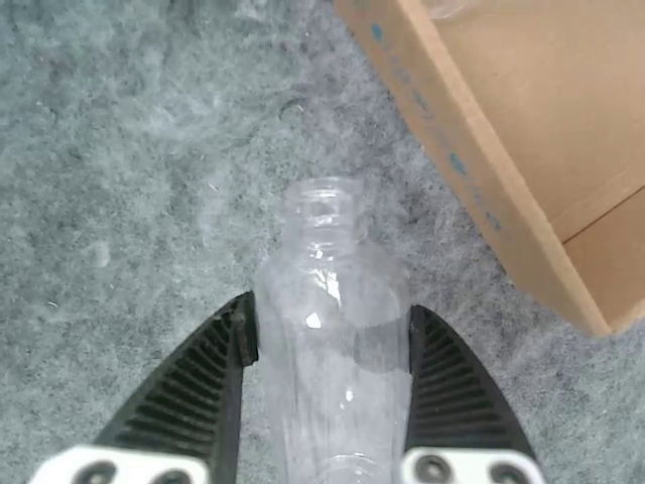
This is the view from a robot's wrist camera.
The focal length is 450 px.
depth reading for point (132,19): 15 cm
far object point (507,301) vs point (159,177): Point (507,301)
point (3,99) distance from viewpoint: 15 cm
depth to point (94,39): 15 cm
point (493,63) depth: 16 cm
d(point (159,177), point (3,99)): 6 cm
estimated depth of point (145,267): 17 cm
